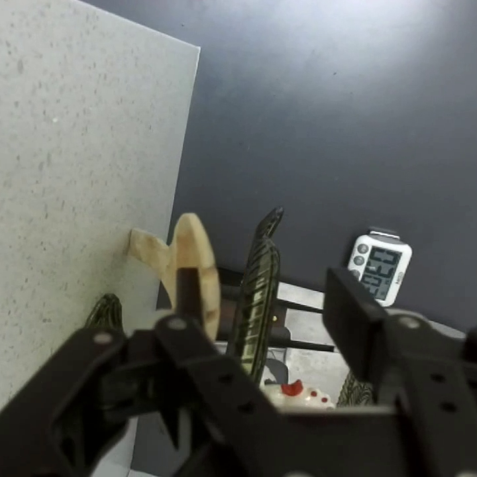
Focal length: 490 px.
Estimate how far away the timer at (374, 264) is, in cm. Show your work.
Physical size: about 6.5 cm
Opposite edges: (349, 255), (404, 276)
Apparent size = sqrt((404 - 349)^2 + (276 - 255)^2) = 59 px
Depth = focal length * physical size / apparent size = 490 * 6.5 / 59 = 54.0 cm
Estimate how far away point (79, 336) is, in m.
0.118
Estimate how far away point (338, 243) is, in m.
0.583
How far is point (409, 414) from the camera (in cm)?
8.7
